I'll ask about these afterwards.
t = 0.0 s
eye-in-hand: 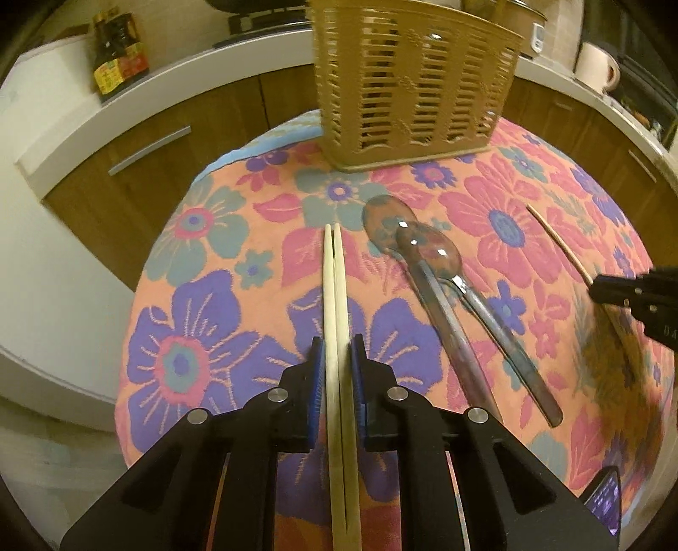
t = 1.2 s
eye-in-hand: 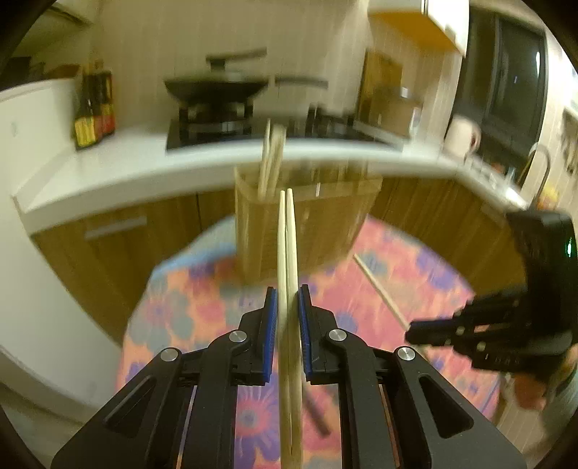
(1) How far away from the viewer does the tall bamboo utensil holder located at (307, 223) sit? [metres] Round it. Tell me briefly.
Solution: 0.25 m or so.
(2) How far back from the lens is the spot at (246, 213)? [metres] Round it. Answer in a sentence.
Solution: The depth is 0.22 m.
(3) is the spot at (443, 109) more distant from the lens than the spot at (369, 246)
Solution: yes
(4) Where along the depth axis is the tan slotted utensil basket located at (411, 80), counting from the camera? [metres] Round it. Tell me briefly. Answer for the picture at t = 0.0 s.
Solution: Maybe 0.14 m.
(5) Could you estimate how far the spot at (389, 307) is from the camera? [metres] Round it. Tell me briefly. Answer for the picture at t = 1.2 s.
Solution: Around 0.30 m.
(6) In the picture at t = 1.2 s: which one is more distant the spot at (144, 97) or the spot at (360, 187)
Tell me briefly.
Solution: The spot at (144, 97), I'd say.
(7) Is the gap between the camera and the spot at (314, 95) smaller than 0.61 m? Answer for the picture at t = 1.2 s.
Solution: no
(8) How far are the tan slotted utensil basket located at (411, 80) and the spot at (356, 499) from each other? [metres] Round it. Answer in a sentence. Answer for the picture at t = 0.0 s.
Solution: They're about 0.25 m apart.
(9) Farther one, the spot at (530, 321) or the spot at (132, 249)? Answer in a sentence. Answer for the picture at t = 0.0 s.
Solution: The spot at (132, 249) sits farther back.
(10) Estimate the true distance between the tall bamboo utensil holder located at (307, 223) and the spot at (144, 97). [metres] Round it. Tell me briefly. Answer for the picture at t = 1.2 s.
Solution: Roughly 0.85 m.
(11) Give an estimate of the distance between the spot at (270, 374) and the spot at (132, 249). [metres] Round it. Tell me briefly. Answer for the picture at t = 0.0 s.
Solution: approx 0.45 m
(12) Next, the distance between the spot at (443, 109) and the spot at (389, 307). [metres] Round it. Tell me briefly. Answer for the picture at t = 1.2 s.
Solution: About 1.52 m, straight-line.
